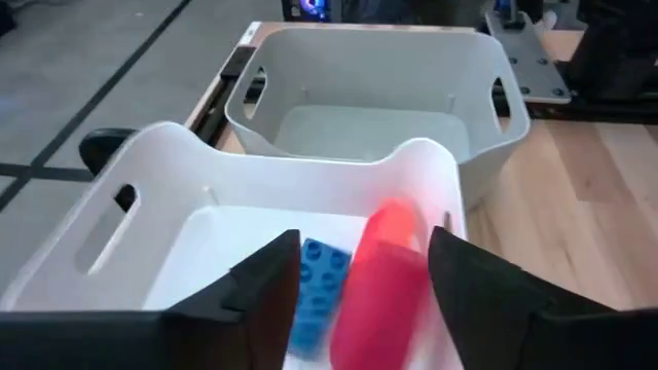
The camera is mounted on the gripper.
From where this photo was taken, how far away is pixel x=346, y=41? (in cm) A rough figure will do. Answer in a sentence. The estimated depth of pixel x=346, y=41 from the camera is 30 cm.
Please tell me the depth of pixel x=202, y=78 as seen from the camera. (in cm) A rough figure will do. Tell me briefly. Pixel x=202, y=78 is at a depth of 190 cm.
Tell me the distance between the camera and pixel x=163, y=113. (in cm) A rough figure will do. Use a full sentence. The distance from the camera to pixel x=163, y=113 comes out to 169 cm.
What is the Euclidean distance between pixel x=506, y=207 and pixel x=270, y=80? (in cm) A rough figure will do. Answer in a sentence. The vector from pixel x=506, y=207 to pixel x=270, y=80 has a length of 23 cm.
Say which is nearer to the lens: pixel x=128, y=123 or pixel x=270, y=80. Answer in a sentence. In this photo, of pixel x=128, y=123 and pixel x=270, y=80, the one closer to the camera is pixel x=270, y=80.
